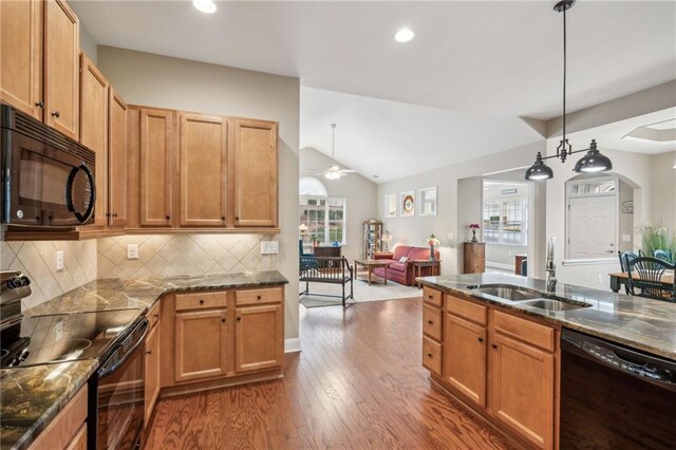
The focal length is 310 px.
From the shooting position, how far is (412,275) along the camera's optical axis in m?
7.50

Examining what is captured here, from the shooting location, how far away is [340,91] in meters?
3.84

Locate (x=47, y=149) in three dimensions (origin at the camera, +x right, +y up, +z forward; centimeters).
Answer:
(-119, 31, 129)

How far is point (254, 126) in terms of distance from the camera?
3.04 m

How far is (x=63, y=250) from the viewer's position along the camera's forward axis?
2.26m

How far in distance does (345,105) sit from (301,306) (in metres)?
4.03

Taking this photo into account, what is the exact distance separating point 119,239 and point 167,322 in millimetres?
992

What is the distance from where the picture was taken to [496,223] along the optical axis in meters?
10.5

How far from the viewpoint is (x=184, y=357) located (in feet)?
8.41

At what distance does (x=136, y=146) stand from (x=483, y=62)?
3.33 m

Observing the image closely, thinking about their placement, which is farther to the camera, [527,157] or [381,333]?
[527,157]

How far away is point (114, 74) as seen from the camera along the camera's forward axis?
2924 mm

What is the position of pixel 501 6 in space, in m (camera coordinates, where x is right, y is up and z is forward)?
(1.19, 1.59, 2.29)

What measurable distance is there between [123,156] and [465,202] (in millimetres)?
6738

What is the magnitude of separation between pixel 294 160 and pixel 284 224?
726 mm

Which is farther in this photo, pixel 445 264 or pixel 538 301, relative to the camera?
pixel 445 264

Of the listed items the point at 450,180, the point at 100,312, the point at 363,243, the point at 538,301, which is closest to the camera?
the point at 100,312

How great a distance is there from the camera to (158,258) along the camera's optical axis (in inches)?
118

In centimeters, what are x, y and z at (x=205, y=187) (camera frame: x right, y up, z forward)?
(-122, 34, 290)

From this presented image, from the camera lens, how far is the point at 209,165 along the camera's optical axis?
2906 mm

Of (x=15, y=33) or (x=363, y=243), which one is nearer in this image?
(x=15, y=33)

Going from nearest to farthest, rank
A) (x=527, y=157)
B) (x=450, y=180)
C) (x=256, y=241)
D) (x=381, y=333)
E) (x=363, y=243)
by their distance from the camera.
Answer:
1. (x=256, y=241)
2. (x=381, y=333)
3. (x=527, y=157)
4. (x=450, y=180)
5. (x=363, y=243)

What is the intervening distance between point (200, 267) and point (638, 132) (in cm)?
668
